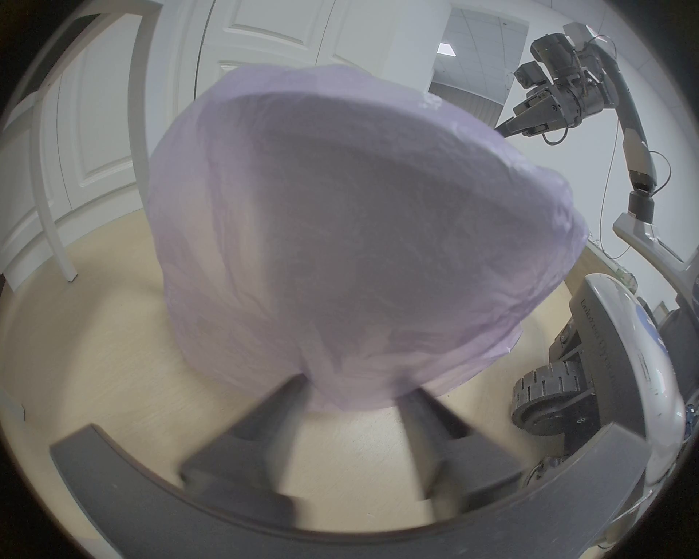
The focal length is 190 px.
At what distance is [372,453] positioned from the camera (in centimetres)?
15.9

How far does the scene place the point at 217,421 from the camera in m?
0.14

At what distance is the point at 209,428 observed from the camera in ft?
0.44

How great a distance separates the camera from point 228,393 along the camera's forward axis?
167 millimetres

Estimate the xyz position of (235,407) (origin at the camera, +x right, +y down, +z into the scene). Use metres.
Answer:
(-0.121, 0.135, 0.160)

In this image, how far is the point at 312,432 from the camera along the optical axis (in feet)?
0.54

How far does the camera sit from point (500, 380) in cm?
25.4

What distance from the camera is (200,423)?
134 millimetres

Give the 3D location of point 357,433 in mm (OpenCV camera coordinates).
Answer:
(10, 169, 174)

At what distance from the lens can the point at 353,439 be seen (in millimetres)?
168

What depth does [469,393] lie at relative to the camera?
230 mm
